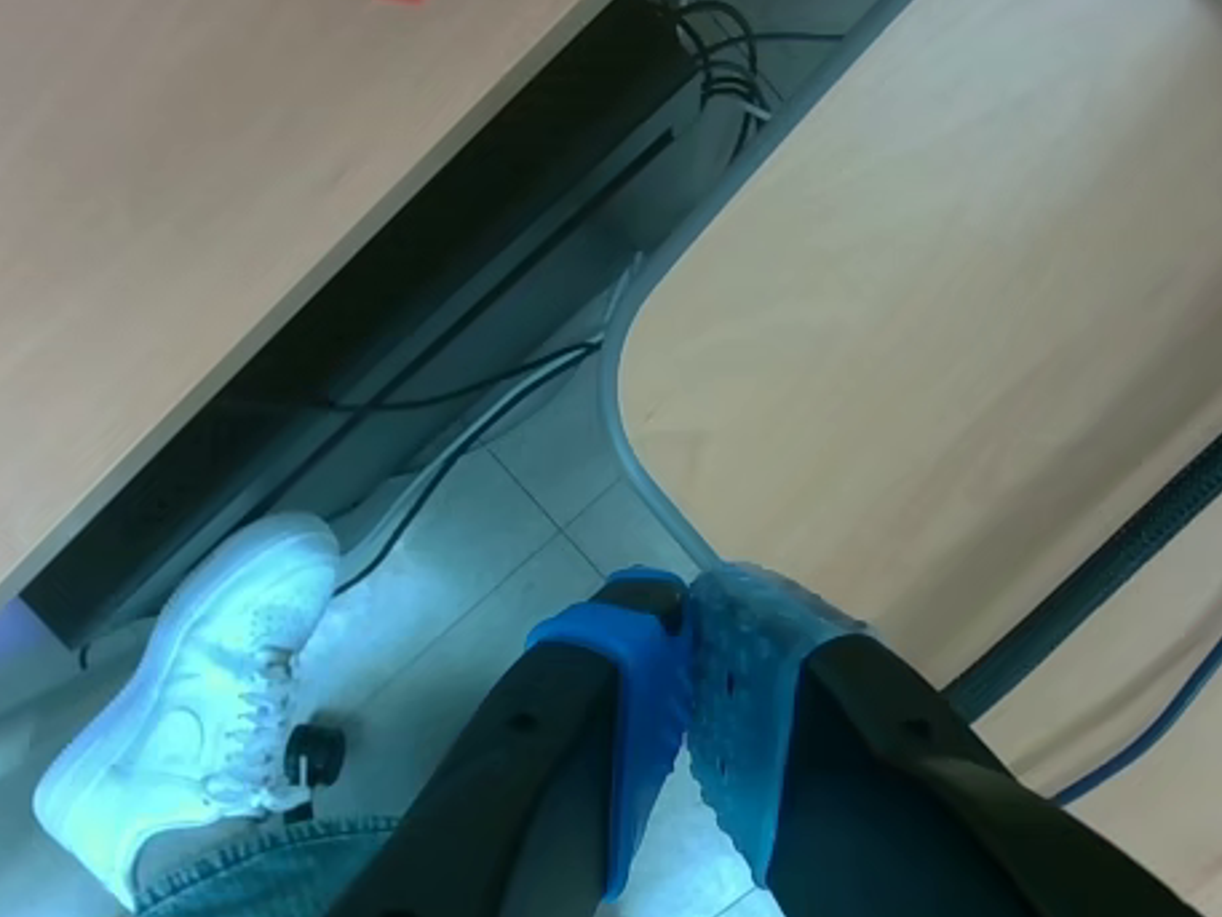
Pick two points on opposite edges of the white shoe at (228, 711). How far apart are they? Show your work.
Physical size ~ 25.3 cm
Endpoints: (105, 884), (338, 558)
Size in the image = sqrt((338 - 105)**2 + (884 - 558)**2) = 401 px
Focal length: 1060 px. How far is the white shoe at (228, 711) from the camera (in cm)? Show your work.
Distance from the camera = focal length * physical size / size in the image = 1060 * 25.3 / 401 = 66.9 cm
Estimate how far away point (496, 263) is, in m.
0.558
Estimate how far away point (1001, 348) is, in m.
0.360
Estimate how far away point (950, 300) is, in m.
0.358
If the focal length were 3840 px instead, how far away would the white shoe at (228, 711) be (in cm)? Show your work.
Distance from the camera = focal length * physical size / size in the image = 3840 * 25.3 / 401 = 242.3 cm
